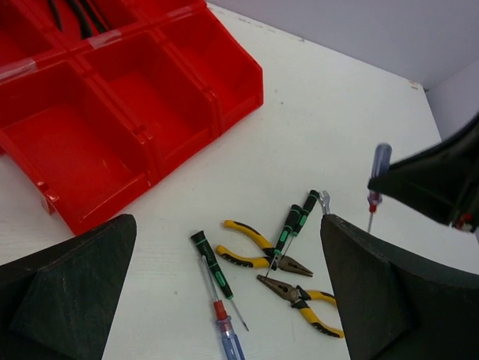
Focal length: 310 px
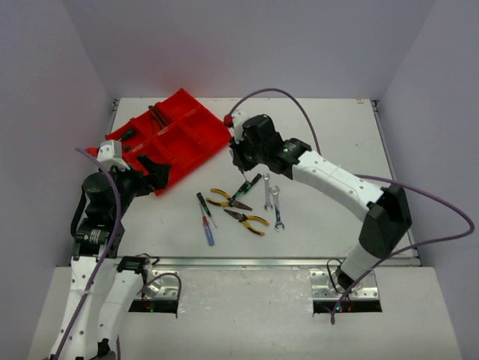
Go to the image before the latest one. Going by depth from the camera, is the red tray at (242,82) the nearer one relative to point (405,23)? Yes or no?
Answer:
Yes.
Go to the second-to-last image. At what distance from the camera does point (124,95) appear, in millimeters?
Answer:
448
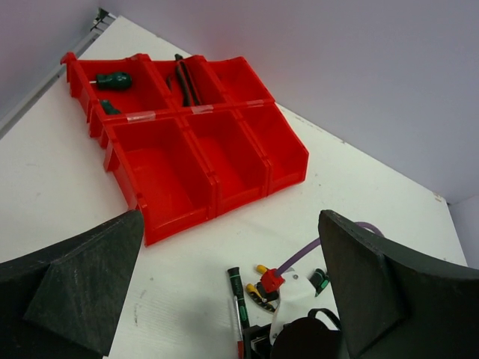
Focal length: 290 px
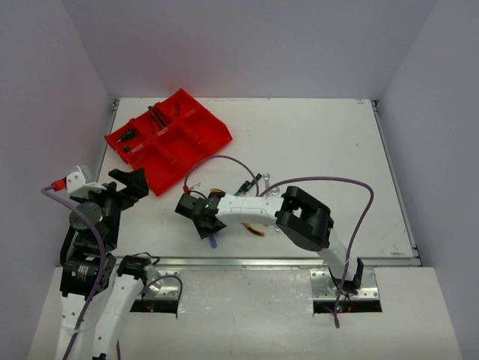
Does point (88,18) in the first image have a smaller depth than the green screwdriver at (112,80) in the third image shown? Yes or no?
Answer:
Yes.
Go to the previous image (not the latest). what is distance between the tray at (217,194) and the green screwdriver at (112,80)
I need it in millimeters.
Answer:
281
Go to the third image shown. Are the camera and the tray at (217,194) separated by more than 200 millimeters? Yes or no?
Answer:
Yes.
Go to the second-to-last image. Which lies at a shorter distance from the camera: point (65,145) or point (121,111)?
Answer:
point (65,145)
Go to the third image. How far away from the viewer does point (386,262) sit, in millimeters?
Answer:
82
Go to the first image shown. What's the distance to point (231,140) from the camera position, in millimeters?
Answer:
513
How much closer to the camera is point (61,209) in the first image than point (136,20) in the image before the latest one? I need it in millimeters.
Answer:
352
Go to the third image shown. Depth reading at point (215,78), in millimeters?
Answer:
564
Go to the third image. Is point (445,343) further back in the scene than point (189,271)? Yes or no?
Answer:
No.
